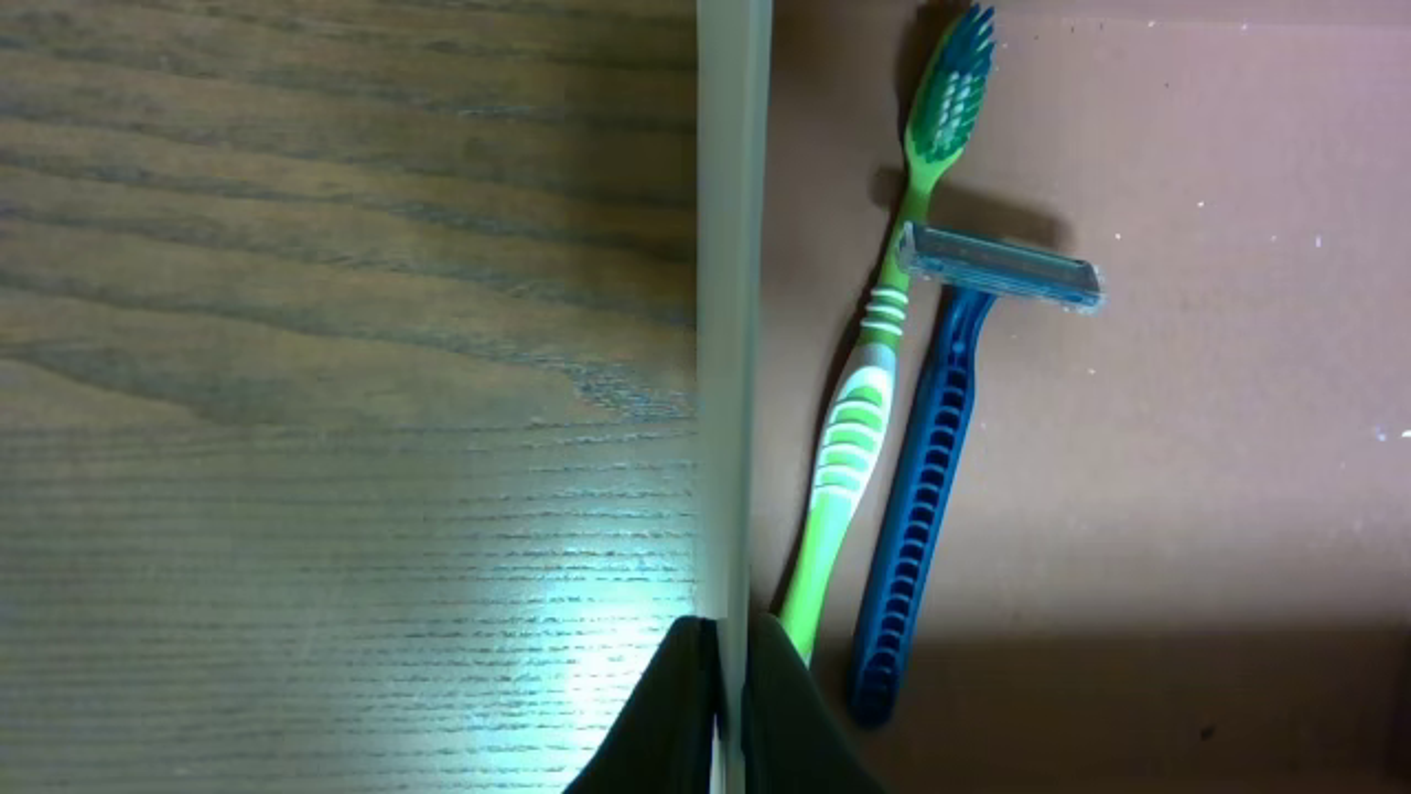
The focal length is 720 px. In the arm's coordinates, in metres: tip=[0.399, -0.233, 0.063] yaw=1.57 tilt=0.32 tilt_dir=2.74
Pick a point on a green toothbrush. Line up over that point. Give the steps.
Green toothbrush: pixel (949, 100)
Spot straight below the gripper: (667, 496)
Gap right in the image ≈ 0.055 m
Gap up in the image ≈ 0.084 m
Image right, in the arm's axes = (cos(yaw), sin(yaw)) = (cos(1.57), sin(1.57)) = (0.001, 1.000)
Image up, in the arm's axes = (-sin(yaw), cos(yaw)) = (-1.000, 0.001)
Move = gap right × image right + gap up × image up = 0.055 × (0.001, 1.000) + 0.084 × (-1.000, 0.001) = (-0.084, 0.055) m
New position = tip + move = (0.399, -0.233) + (-0.084, 0.055) = (0.315, -0.178) m
Length of the move = √((-0.084)² + 0.055²) = 0.100 m
Lined up to begin with (within 0.02 m)? 0.100 ≥ 0.02, so no
